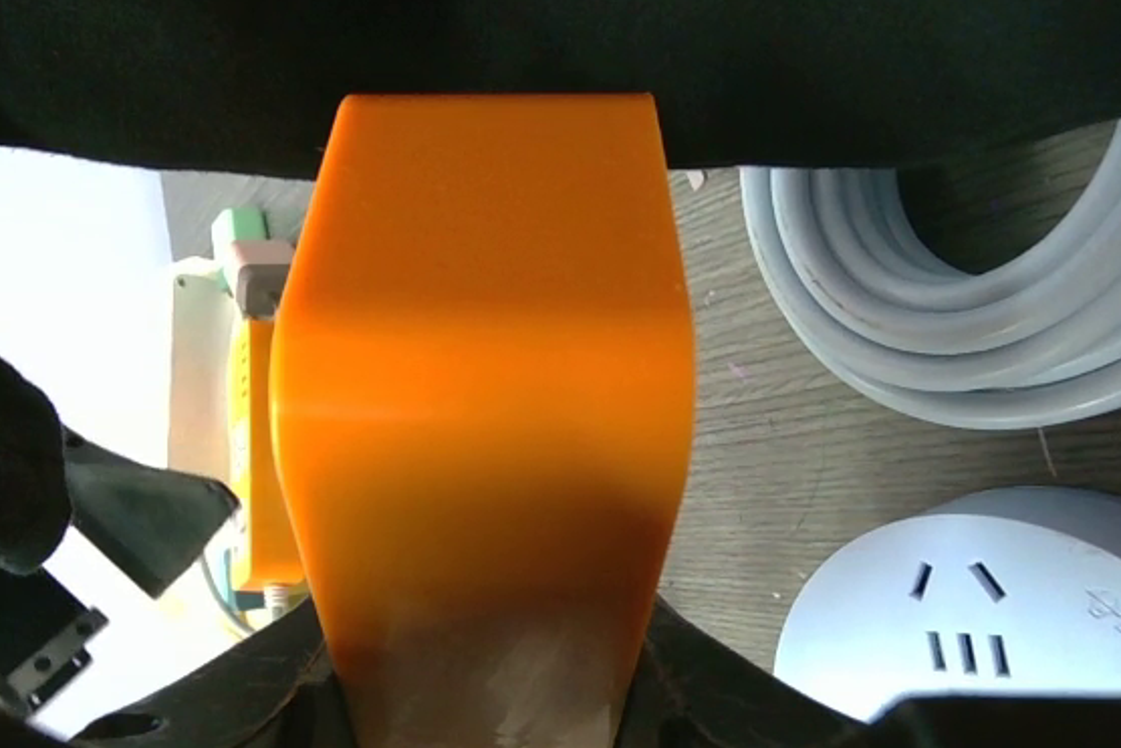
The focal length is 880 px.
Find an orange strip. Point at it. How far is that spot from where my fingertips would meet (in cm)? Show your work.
Where the fingertips would meet: at (485, 566), depth ≈ 14.9 cm
Orange strip: at (480, 367), depth ≈ 6.3 cm
Forward = object depth - fingertip depth = 6.3 - 14.9 = -8.6 cm
Right of the fingertips ≈ 0.1 cm
Down from the fingertips ≈ -2.5 cm
Total distance = sqrt(forward^2 + right^2 + down^2) = sqrt((-8.6)^2 + 0.1^2 + (-2.5)^2) = 9.0 cm
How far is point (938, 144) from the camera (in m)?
0.11
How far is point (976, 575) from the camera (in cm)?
16.3
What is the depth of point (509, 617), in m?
0.08
